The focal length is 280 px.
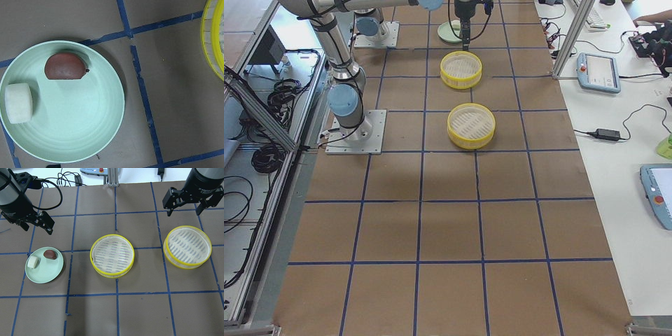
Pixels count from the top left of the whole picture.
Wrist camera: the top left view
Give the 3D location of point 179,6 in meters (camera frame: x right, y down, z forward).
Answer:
(0.109, -0.125, 0.439)

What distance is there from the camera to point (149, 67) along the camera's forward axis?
0.459 m

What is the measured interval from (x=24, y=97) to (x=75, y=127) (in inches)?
3.86

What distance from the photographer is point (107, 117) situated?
46.6 cm

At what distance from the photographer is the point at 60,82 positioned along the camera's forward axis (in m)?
0.463

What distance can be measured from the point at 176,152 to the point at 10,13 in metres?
0.362

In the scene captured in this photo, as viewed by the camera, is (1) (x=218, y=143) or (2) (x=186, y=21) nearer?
(2) (x=186, y=21)

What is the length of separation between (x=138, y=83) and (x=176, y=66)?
2.71 inches

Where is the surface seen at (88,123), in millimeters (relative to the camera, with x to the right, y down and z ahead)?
(-40, 67, 475)

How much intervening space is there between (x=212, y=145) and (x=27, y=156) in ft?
1.053

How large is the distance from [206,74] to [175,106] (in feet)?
0.247

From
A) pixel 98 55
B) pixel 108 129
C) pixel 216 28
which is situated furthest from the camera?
pixel 108 129

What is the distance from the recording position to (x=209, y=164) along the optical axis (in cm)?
49.0

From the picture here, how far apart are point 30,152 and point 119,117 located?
15.7 centimetres

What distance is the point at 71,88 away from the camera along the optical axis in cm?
46.5

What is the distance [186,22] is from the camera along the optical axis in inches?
17.46

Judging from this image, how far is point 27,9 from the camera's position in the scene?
446mm

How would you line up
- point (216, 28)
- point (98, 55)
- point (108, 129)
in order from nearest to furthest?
1. point (216, 28)
2. point (98, 55)
3. point (108, 129)

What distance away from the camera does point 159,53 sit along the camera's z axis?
0.454 metres

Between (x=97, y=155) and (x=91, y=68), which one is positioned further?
(x=97, y=155)

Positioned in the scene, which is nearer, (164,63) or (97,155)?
(164,63)

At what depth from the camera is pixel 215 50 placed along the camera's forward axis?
391 millimetres

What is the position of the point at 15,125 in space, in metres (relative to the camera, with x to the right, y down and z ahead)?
(-0.157, 0.067, 0.463)
